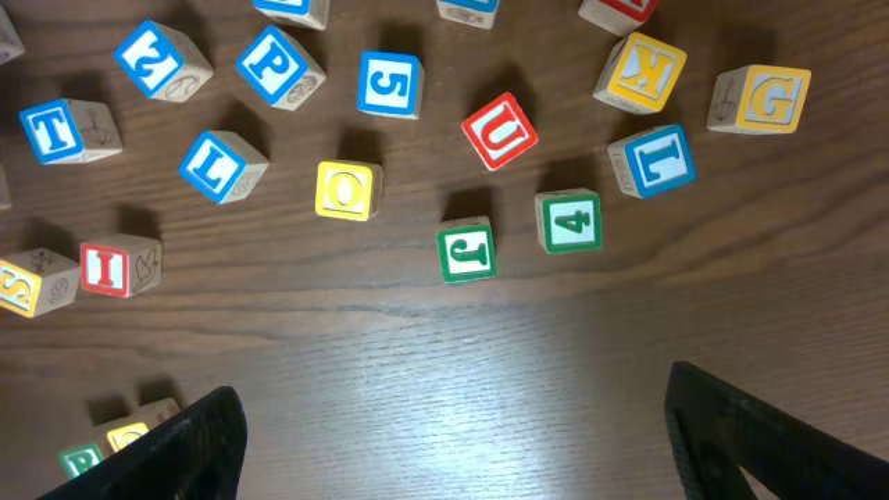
Which way would a fan aimed from the blue-lettered cube seen at [275, 64] at the red-lettered block seen at [497, 129] push the air, left or right as seen by the camera?
right
If the arm was aimed at the blue-lettered cube seen at [275, 64] but stopped at the green-marked cube seen at [464, 238], on which side of its target did it miss, left or right?
right
